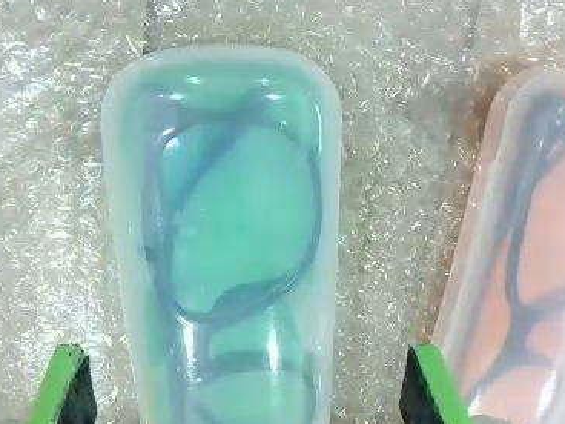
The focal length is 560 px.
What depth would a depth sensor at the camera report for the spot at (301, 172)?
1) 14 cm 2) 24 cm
1
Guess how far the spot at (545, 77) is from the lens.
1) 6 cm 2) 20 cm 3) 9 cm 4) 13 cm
4
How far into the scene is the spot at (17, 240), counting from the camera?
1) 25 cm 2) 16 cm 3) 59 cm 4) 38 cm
2
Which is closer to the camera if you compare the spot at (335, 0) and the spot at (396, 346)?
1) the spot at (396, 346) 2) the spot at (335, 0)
2
